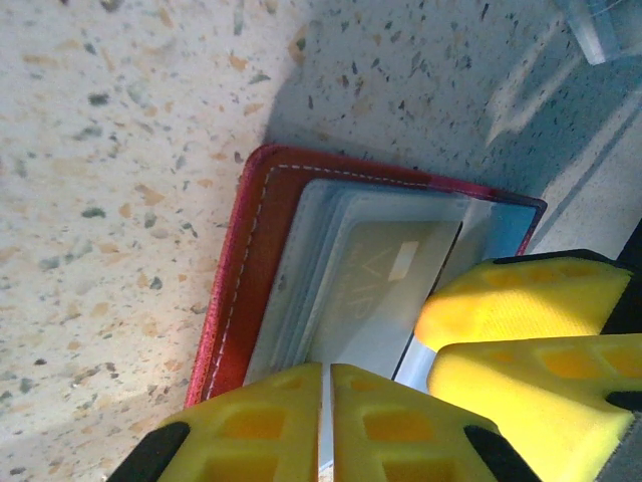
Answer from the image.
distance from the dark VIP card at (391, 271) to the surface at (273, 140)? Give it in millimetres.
47 millimetres
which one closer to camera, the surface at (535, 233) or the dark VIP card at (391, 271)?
the dark VIP card at (391, 271)
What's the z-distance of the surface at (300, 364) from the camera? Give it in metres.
0.087 metres
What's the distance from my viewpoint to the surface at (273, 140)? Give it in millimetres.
70 millimetres
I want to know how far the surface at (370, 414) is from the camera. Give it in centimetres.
6.9 centimetres
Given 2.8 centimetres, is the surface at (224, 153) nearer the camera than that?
no
